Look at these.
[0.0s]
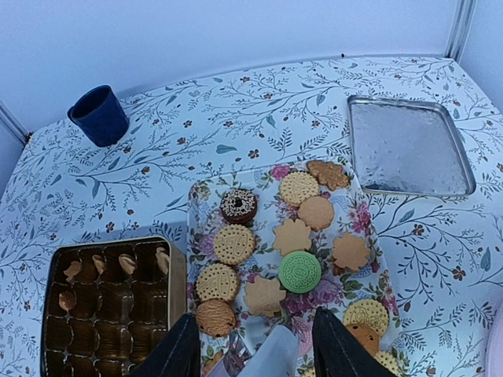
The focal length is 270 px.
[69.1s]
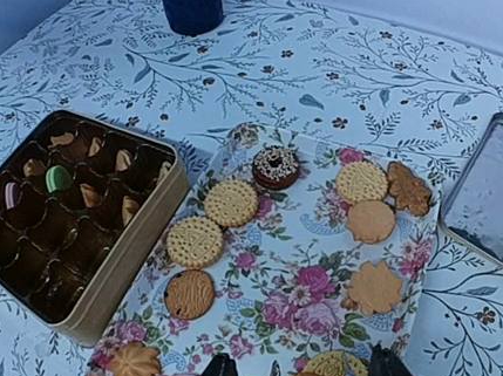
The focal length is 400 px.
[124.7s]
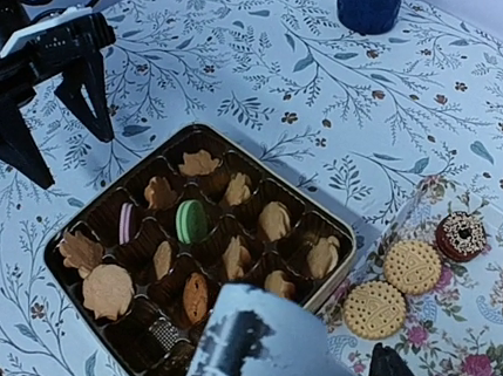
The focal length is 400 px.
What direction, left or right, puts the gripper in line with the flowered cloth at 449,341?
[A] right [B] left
A

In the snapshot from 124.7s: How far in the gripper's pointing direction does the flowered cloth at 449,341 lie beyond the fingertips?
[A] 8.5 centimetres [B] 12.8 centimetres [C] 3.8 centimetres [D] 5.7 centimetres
B

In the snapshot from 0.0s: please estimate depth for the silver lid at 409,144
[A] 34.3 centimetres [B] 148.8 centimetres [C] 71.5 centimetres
A

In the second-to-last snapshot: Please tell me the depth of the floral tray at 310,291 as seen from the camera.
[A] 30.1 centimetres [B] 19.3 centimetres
A

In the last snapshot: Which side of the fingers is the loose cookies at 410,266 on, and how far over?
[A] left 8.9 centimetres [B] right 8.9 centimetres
B

